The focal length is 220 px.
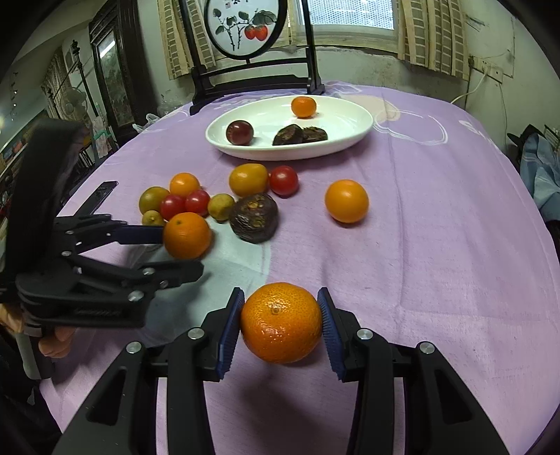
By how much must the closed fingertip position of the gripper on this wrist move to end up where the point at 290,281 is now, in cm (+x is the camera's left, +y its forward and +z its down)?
(-0.6, 2.8, -0.5)

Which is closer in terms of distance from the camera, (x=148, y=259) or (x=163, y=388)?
(x=163, y=388)

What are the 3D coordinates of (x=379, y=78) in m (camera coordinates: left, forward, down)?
(-0.482, 0.759, -0.791)

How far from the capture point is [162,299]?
158 mm

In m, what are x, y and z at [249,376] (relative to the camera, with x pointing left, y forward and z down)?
(0.020, 0.116, 0.087)

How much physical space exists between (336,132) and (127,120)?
5.833 feet

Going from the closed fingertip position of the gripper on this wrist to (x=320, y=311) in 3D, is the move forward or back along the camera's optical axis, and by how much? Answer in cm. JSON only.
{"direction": "back", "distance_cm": 2.6}

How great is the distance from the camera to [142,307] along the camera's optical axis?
0.090m

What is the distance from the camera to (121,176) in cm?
32.7

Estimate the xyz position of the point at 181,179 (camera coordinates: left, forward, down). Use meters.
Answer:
(0.113, 0.220, -0.068)

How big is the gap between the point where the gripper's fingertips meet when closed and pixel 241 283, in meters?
0.045

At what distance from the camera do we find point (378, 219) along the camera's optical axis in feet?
0.598

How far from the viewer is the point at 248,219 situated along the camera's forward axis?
173mm

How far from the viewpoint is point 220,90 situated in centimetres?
50.7

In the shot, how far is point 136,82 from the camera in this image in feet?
3.135

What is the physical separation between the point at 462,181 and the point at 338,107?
25.0 centimetres

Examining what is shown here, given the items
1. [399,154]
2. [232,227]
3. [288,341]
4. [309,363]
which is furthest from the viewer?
[399,154]

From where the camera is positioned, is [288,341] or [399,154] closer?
[288,341]

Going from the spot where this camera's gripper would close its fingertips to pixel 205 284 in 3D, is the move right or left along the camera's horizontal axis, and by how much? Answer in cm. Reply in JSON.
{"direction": "left", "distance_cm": 6.2}

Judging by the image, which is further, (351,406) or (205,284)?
(205,284)

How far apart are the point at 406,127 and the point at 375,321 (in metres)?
0.328

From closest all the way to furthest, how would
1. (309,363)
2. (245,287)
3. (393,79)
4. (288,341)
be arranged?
1. (288,341)
2. (309,363)
3. (245,287)
4. (393,79)

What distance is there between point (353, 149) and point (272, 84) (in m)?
0.360

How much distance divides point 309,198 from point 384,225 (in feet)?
0.255

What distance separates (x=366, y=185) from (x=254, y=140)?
179mm

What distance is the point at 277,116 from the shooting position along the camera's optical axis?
35.7 centimetres

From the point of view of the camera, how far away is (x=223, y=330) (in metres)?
0.081
